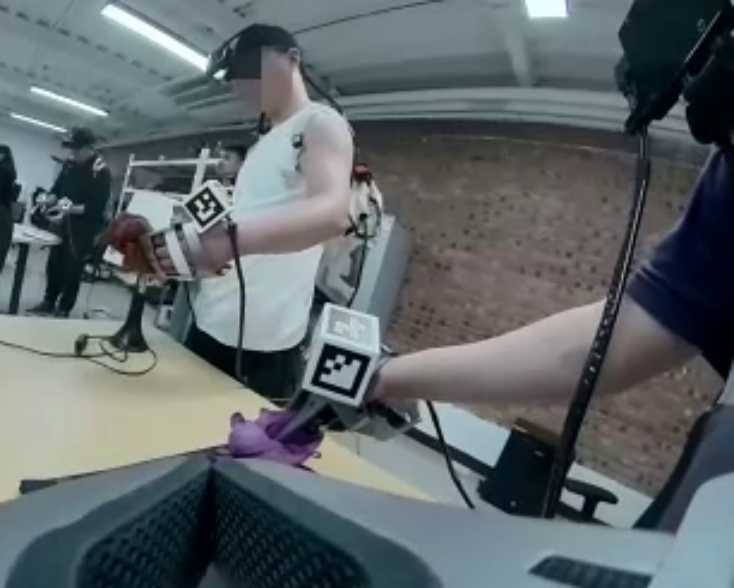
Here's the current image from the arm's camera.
Taking depth into account, what's the distance between the cloth near (272, 438) and pixel (452, 248)? Tell me briefly.
Answer: Roughly 2.78m in a straight line.
which one closer to camera, the cloth near (272, 438) or pixel (444, 54)? Answer in a sentence.
Answer: I'd say the cloth near (272, 438).
As seen in the photo, which lies farther from the camera: pixel (452, 248) or pixel (133, 90)? Tell me briefly.
Answer: Probably pixel (133, 90).
